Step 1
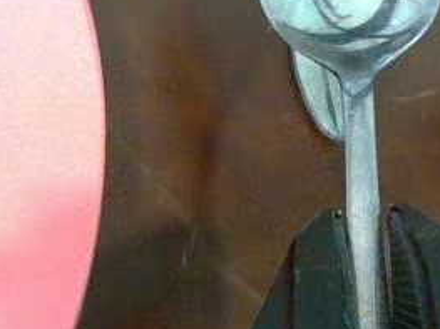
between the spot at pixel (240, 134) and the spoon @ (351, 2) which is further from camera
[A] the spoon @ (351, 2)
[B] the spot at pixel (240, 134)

[B] the spot at pixel (240, 134)

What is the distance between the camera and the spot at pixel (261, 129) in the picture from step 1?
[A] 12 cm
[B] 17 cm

[B] 17 cm

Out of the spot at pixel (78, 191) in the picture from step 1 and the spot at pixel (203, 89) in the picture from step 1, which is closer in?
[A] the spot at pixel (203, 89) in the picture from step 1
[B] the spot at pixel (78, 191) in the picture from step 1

[B] the spot at pixel (78, 191) in the picture from step 1

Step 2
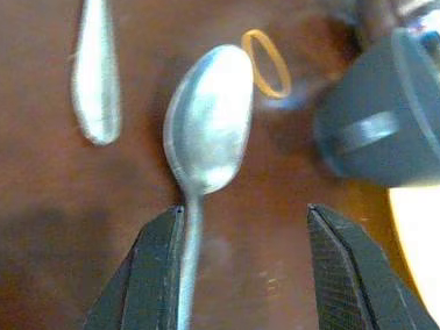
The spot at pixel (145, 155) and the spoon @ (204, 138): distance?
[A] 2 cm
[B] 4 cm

[A] 2 cm

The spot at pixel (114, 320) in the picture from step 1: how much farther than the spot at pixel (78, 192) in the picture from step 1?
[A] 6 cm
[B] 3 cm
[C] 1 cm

[B] 3 cm

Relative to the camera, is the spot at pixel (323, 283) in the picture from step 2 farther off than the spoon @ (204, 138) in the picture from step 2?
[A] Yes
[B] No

[B] No

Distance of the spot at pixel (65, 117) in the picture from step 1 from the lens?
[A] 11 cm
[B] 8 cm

[A] 11 cm

